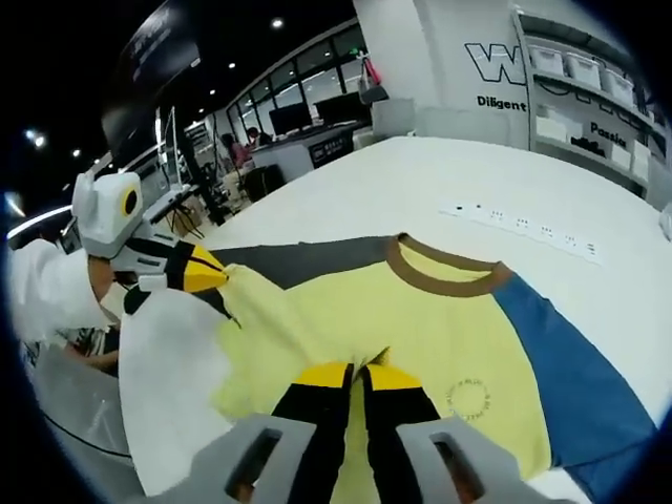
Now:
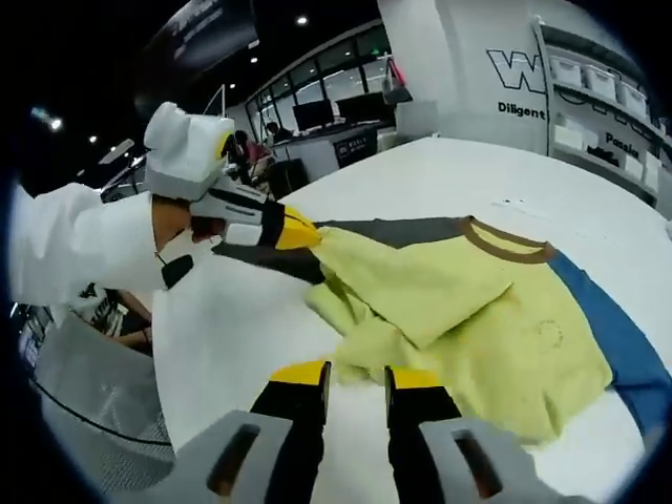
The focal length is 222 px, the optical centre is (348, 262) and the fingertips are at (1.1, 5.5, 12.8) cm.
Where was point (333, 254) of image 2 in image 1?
[235, 294]
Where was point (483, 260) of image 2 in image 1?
[403, 296]
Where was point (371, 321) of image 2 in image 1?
[254, 368]
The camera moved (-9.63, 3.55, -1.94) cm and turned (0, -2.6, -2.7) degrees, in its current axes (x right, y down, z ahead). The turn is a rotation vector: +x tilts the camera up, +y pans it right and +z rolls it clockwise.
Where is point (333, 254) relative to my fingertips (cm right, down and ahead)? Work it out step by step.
In image 1: (235, 294)
Lens distortion: too large to triangulate
Depth by eye ~ 21.7 cm
Right of the camera = (x - centre x) * depth / focal length = (333 - 348) * 21.7 / 222 = -1.5 cm
Down from the camera = (y - centre y) * depth / focal length = (254 - 262) * 21.7 / 222 = -0.8 cm
Offset = (right, down, depth) - fingertips = (-1.5, -0.8, 21.7) - (1.1, 5.5, 12.8) = (-2.6, -6.3, 8.9) cm
Between the fingers? no
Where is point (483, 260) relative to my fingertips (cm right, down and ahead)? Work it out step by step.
In image 1: (403, 296)
Lens distortion: too large to triangulate
Depth by eye ~ 22.0 cm
Right of the camera ~ 15.4 cm
Down from the camera ~ -0.2 cm
Offset = (right, down, depth) - fingertips = (15.4, -0.2, 22.0) - (1.1, 5.5, 12.8) = (14.3, -5.7, 9.2) cm
Between the fingers? no
